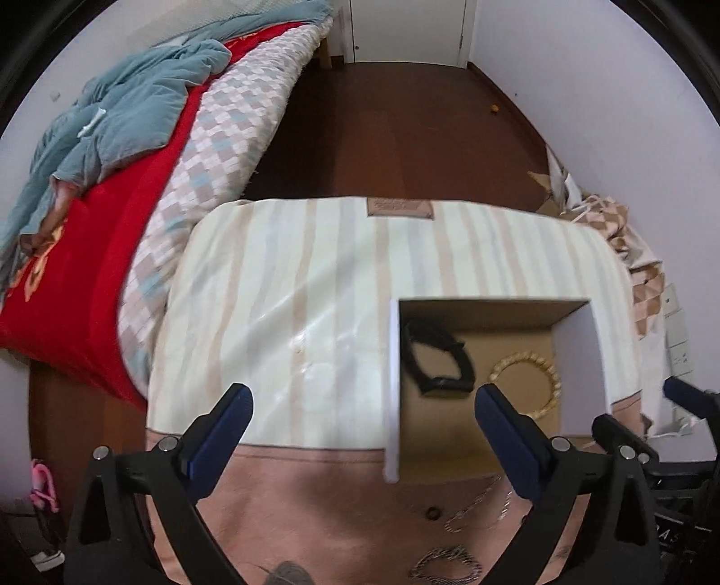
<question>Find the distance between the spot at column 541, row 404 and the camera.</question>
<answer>21.1 cm.</answer>
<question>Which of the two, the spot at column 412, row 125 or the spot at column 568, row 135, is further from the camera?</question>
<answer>The spot at column 412, row 125.</answer>
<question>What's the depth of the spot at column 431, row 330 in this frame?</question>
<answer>21.3 cm.</answer>
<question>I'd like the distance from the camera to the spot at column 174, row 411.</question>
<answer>21.6 cm.</answer>
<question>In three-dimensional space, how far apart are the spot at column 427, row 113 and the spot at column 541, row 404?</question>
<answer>139.2 cm.</answer>
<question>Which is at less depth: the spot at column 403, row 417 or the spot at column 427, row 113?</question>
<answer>The spot at column 403, row 417.</answer>
